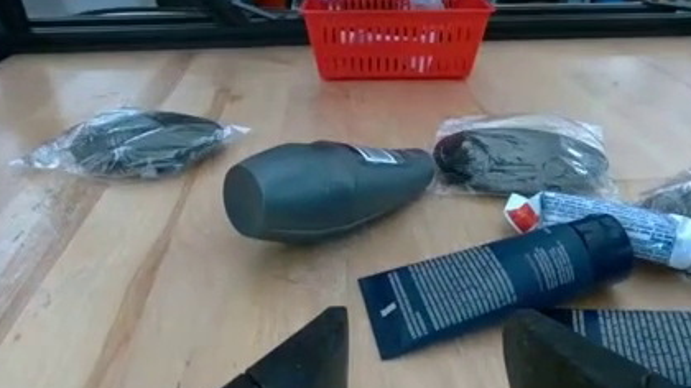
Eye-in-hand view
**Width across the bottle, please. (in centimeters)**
4.4

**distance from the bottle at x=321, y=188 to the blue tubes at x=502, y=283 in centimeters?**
8.6

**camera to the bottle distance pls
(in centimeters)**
23.2

